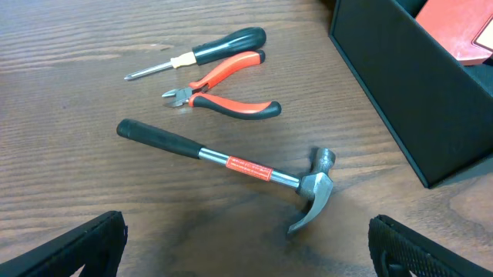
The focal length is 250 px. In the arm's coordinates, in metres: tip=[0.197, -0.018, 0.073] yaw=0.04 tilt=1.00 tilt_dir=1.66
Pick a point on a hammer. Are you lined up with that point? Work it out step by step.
Hammer: pixel (312, 185)
Spot straight below the gripper: (256, 253)
Error right in the picture ≈ 0.040 m
Error up in the picture ≈ 0.040 m
Picture right, in the arm's axes = (cos(yaw), sin(yaw)) = (cos(0.04), sin(0.04)) = (0.999, 0.040)
Picture up, in the arm's axes = (-sin(yaw), cos(yaw)) = (-0.040, 0.999)
Move = error right × picture right + error up × picture up = 0.040 × (0.999, 0.040) + 0.040 × (-0.040, 0.999) = (0.038, 0.042) m
New position = tip + move = (0.197, -0.018) + (0.038, 0.042) = (0.235, 0.024) m
Distance to move = √(0.038² + 0.042²) = 0.057 m
Lined up (within 0.02 m)? 0.057 ≥ 0.02, so no
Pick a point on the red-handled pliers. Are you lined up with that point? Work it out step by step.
Red-handled pliers: pixel (192, 95)
Spot straight below the gripper: (256, 253)
Error right in the picture ≈ -0.055 m
Error up in the picture ≈ 0.128 m
Picture right, in the arm's axes = (cos(yaw), sin(yaw)) = (cos(0.04), sin(0.04)) = (0.999, 0.040)
Picture up, in the arm's axes = (-sin(yaw), cos(yaw)) = (-0.040, 0.999)
Move = error right × picture right + error up × picture up = -0.055 × (0.999, 0.040) + 0.128 × (-0.040, 0.999) = (-0.060, 0.126) m
New position = tip + move = (0.197, -0.018) + (-0.060, 0.126) = (0.137, 0.108) m
Distance to move = √((-0.060)² + 0.126²) = 0.140 m
Lined up (within 0.02 m)? 0.140 ≥ 0.02, so no
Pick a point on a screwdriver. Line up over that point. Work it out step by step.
Screwdriver: pixel (243, 41)
Spot straight below the gripper: (256, 253)
Error right in the picture ≈ -0.009 m
Error up in the picture ≈ 0.193 m
Picture right, in the arm's axes = (cos(yaw), sin(yaw)) = (cos(0.04), sin(0.04)) = (0.999, 0.040)
Picture up, in the arm's axes = (-sin(yaw), cos(yaw)) = (-0.040, 0.999)
Move = error right × picture right + error up × picture up = -0.009 × (0.999, 0.040) + 0.193 × (-0.040, 0.999) = (-0.017, 0.192) m
New position = tip + move = (0.197, -0.018) + (-0.017, 0.192) = (0.180, 0.174) m
Distance to move = √((-0.017)² + 0.192²) = 0.193 m
Lined up already (within 0.02 m)? 0.193 ≥ 0.02, so no
